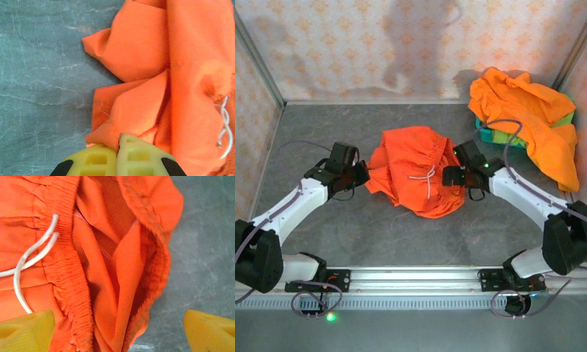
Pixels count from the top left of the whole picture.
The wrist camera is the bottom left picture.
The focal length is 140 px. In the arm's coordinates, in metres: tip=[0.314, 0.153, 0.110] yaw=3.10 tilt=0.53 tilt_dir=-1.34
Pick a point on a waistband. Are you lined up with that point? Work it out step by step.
Waistband: pixel (69, 285)
Where the gripper would land: (126, 301)
Offset right in the image ~ -0.064 m
Offset up in the image ~ 0.012 m
Image right, in the arm's axes = (cos(yaw), sin(yaw)) = (cos(3.10), sin(3.10)) = (-0.999, 0.042)
Image up, in the arm's axes = (-sin(yaw), cos(yaw)) = (-0.042, -0.999)
Move = offset right * image right + offset up * image up = -0.064 * (-0.999, 0.042) + 0.012 * (-0.042, -0.999) = (0.063, -0.015) m
New position = tip + move = (0.314, 0.153) + (0.063, -0.015) = (0.377, 0.138) m
Distance to move = sqrt(0.063**2 + (-0.015)**2) = 0.065 m
Lined up (within 0.02 m)? 0.065 >= 0.02, so no
